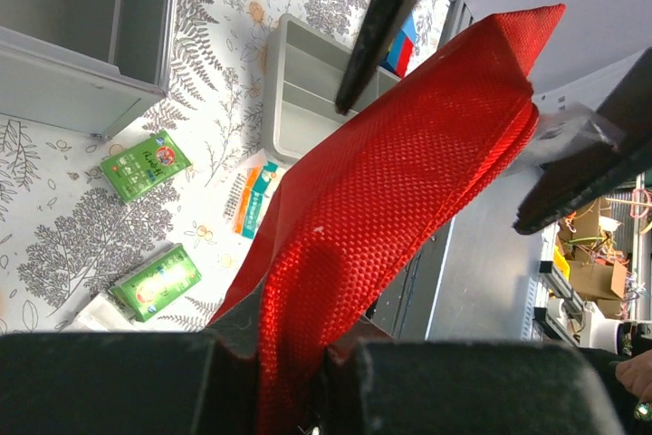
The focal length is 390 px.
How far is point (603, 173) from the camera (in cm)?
10.9
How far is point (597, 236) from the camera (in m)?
2.993
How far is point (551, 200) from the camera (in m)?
0.121
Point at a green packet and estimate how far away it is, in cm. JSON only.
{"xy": [147, 163], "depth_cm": 30.1}
